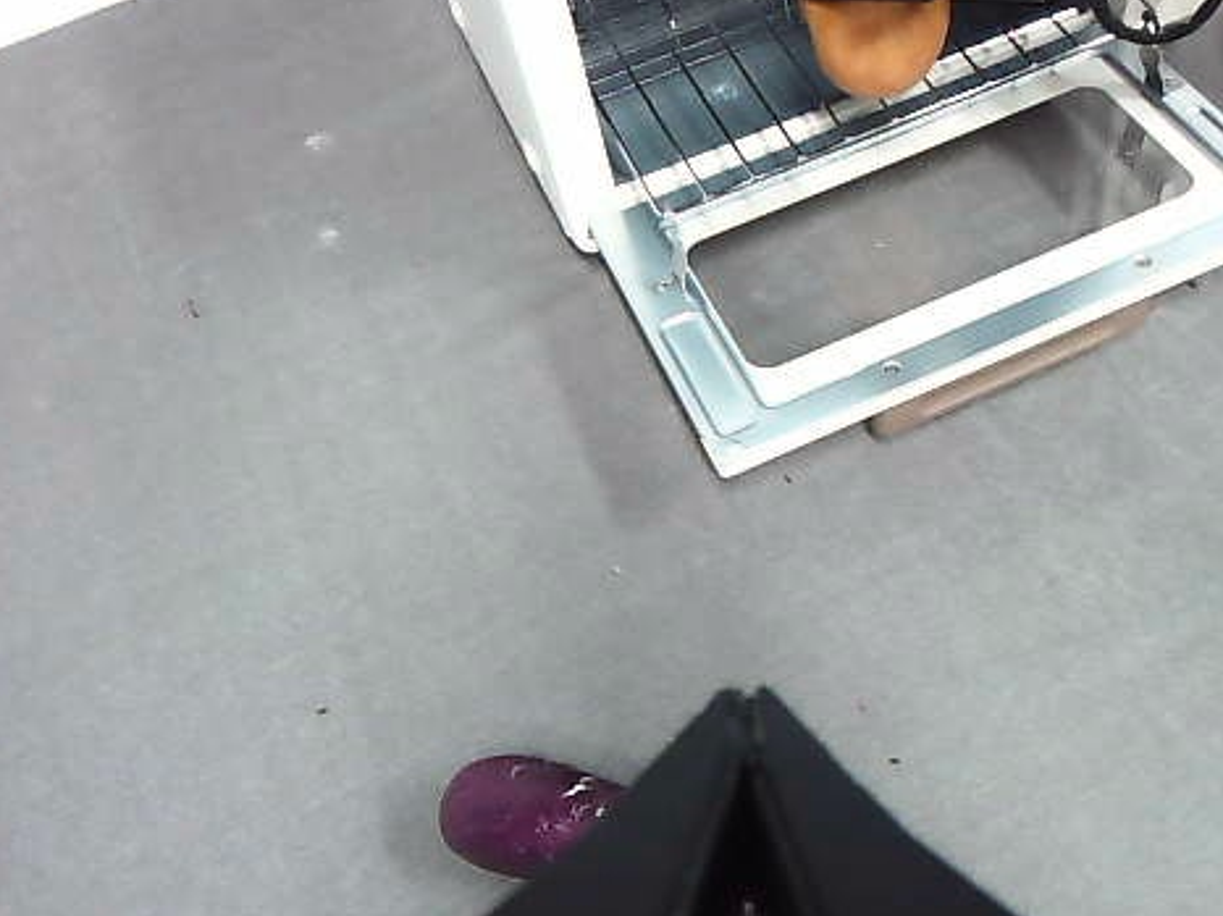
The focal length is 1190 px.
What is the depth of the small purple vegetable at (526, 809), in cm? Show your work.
Actual span ~ 4.3 cm
Edges: (504, 877), (543, 760)
Apparent span = sqrt((543 - 504)**2 + (877 - 760)**2) = 123 px
Distance from the camera = focal length * actual span / apparent span = 1190 * 4.3 / 123 = 41.6 cm
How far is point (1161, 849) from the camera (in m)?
0.434
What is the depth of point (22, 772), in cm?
48.9
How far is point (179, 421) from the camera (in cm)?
57.7
